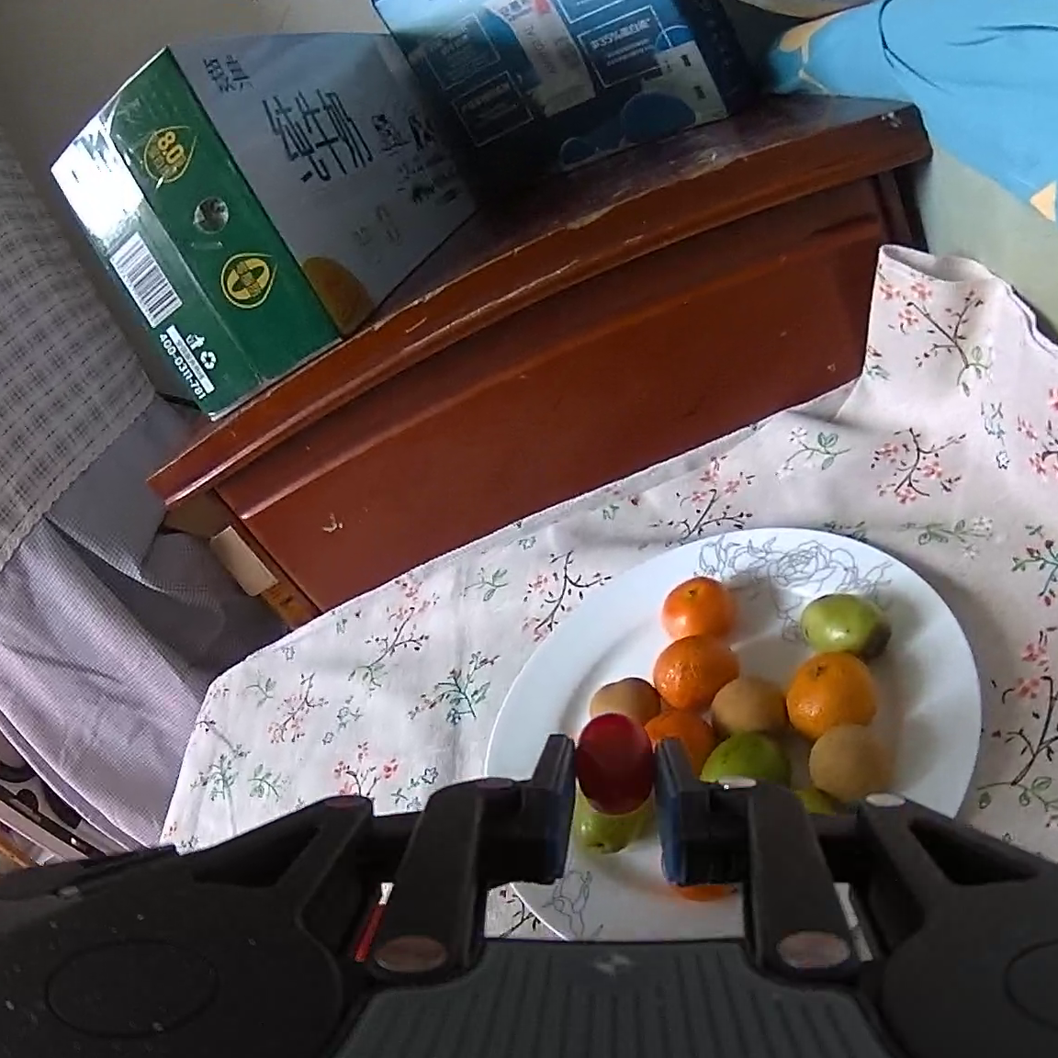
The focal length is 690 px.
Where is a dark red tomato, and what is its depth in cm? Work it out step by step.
Pixel: (617, 763)
Edges: (615, 714), (615, 814)
Size in pixels = 814 - 714 = 100 px
Actual size: about 2.1 cm
Depth = focal length * actual size / size in pixels = 690 * 2.1 / 100 = 14.5 cm
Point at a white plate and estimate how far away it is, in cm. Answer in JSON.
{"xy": [612, 896], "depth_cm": 22.9}
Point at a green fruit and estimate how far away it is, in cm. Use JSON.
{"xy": [841, 623], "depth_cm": 24.7}
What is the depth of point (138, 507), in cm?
53.3
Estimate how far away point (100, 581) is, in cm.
49.4
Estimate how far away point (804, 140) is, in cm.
25.9
